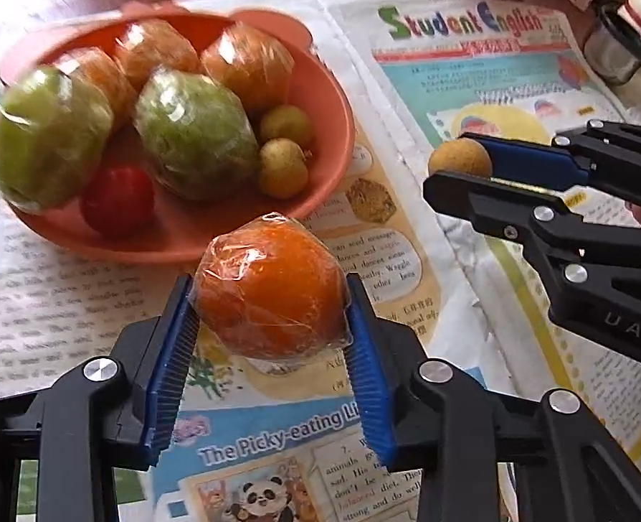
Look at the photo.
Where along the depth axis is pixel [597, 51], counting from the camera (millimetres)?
The depth is 334 mm.
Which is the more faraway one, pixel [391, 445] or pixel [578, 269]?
Pixel [578, 269] is further.
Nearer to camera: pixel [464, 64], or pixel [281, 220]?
Pixel [281, 220], I think.
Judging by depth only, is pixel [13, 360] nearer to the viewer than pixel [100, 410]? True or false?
False.
